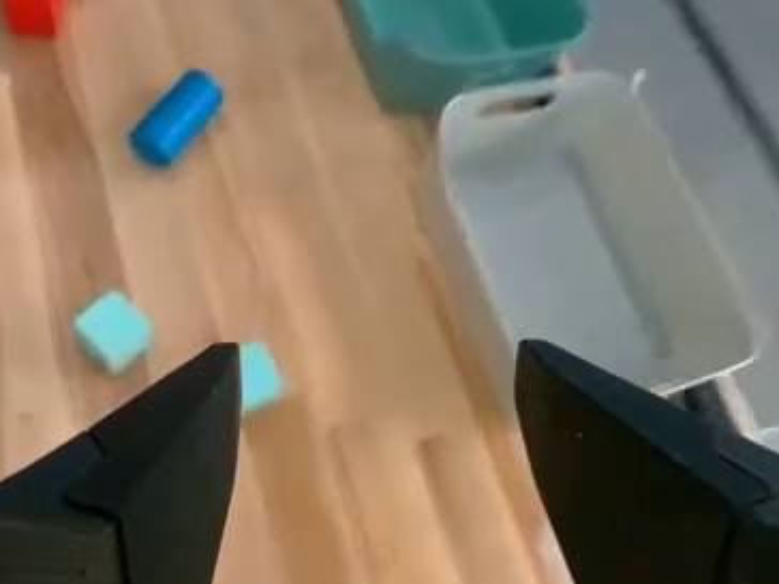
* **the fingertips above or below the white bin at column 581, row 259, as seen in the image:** Below.
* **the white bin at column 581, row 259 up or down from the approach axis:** Down.
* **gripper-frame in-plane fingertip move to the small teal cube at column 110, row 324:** Left by 12.2 centimetres, down by 10.9 centimetres.
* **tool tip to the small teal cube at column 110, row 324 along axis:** 23.1 centimetres.
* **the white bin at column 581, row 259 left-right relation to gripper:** Right.
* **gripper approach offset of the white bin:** 34.8 centimetres.
